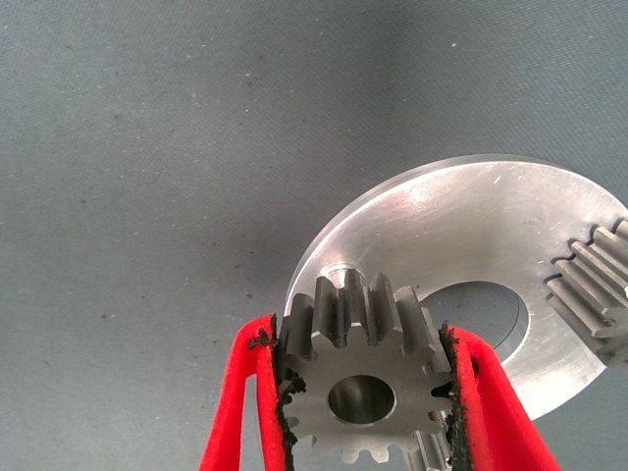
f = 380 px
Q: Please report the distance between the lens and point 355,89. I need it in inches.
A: Approx. 4.4 in.
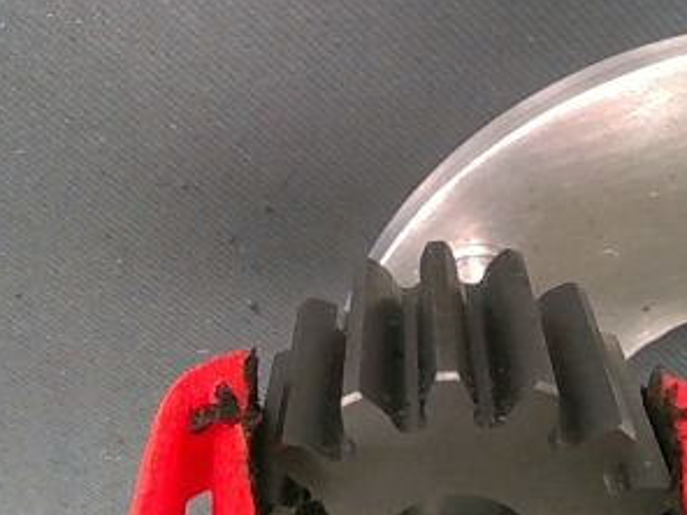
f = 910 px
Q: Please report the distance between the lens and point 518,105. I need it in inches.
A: Approx. 5.2 in.
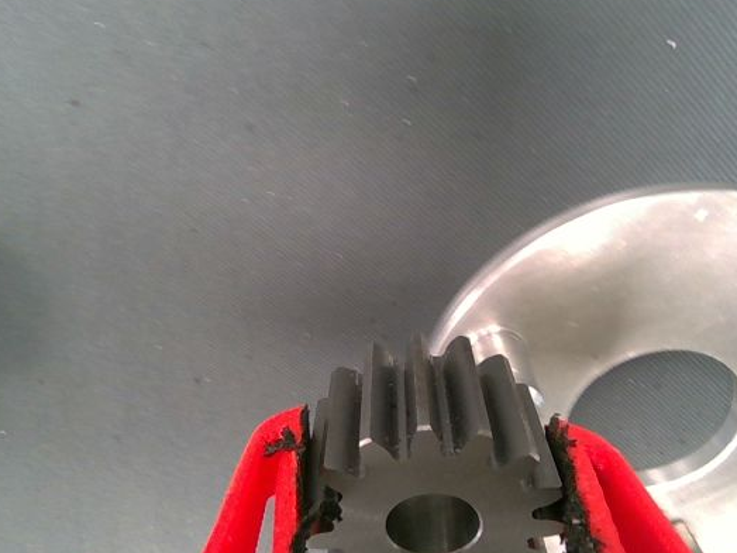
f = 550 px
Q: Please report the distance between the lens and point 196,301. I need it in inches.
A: Approx. 6.2 in.
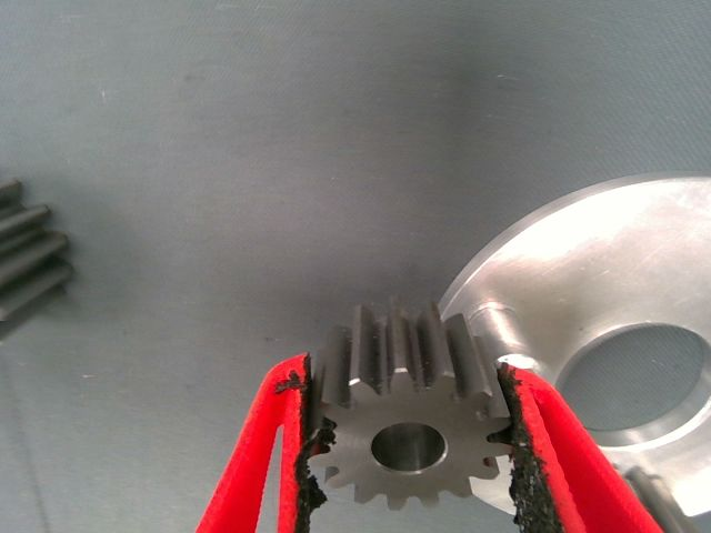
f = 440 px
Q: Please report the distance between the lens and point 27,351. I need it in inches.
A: Approx. 6.2 in.
